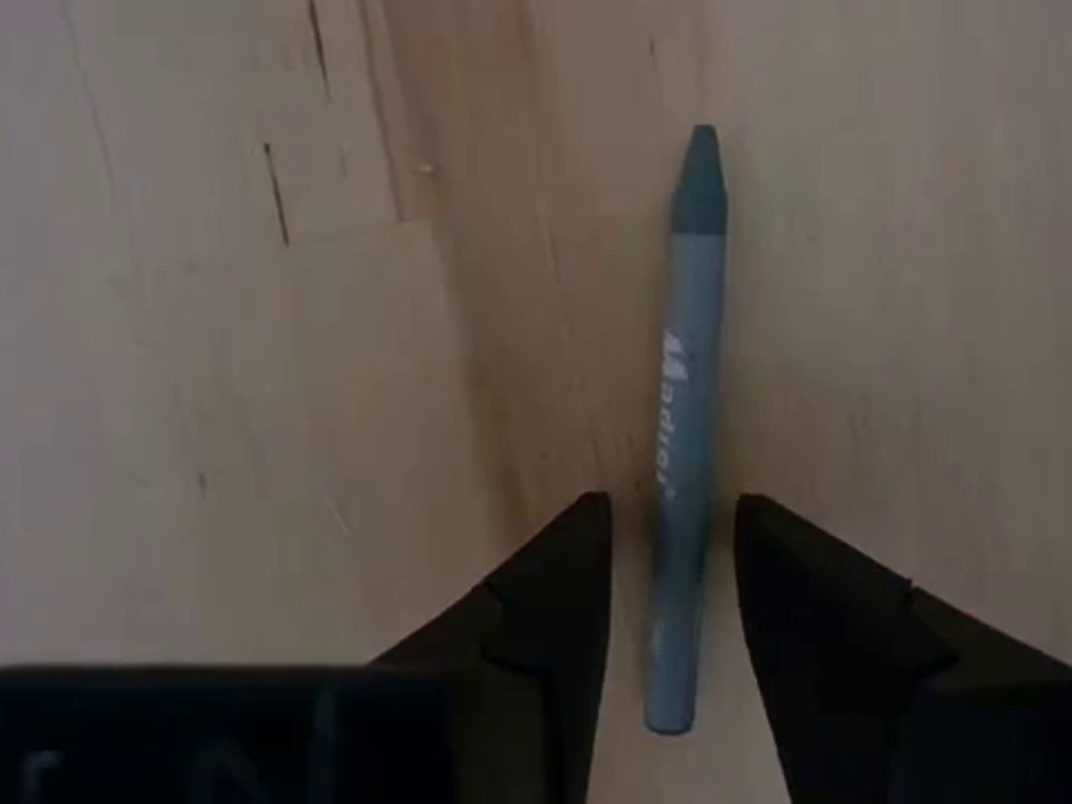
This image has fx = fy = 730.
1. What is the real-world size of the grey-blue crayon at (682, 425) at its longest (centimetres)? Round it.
The true length of the grey-blue crayon at (682, 425), not its pixel size, is 9 cm.
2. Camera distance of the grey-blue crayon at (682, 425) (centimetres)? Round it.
The grey-blue crayon at (682, 425) lies at roughly 11 cm from the camera.
